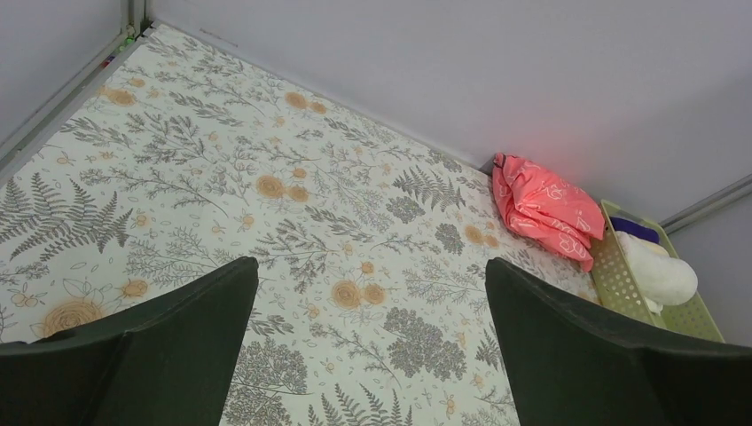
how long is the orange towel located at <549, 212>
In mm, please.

238 millimeters

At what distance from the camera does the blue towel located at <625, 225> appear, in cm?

82.3 centimeters

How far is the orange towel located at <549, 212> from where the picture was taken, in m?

0.721 meters

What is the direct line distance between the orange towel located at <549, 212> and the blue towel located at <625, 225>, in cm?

23.8 centimeters

